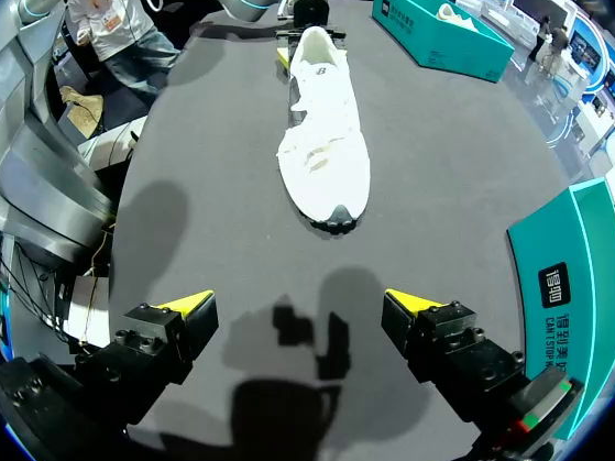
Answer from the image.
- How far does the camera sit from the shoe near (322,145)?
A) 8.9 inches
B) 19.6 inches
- A) 8.9 inches
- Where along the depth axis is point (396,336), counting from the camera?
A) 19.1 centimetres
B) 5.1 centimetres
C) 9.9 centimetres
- C) 9.9 centimetres
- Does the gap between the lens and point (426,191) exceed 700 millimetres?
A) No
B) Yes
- A) No
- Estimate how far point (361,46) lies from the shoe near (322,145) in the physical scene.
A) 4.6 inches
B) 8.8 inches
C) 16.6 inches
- C) 16.6 inches
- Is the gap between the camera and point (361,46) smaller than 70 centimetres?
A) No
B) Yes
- B) Yes
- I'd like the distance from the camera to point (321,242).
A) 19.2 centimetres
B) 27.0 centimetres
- B) 27.0 centimetres
